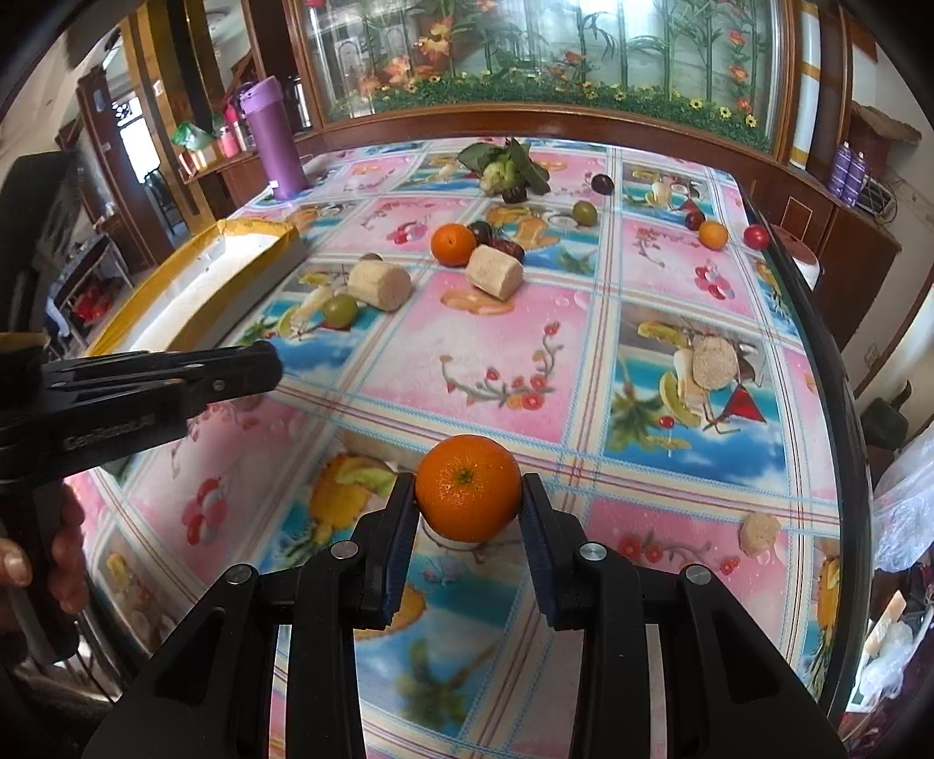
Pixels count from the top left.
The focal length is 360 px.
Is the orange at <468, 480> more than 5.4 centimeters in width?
no

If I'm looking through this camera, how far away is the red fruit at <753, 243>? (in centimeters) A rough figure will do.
27

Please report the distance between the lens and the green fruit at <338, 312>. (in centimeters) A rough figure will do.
24

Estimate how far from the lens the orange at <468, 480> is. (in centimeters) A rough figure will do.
10

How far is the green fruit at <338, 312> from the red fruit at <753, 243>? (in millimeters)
422

